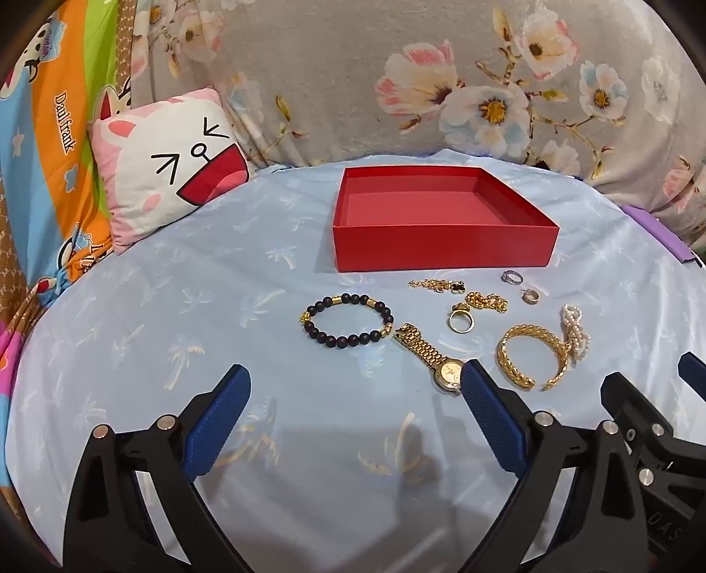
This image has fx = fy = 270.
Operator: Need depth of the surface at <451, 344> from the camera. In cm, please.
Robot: 18.4
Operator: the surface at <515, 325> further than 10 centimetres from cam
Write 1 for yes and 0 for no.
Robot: 1
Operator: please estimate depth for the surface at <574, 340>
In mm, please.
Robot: 156
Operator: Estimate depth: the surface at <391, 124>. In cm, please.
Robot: 52.7
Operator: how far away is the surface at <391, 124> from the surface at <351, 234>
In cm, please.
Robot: 43.5
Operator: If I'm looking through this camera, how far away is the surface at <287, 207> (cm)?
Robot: 42.1
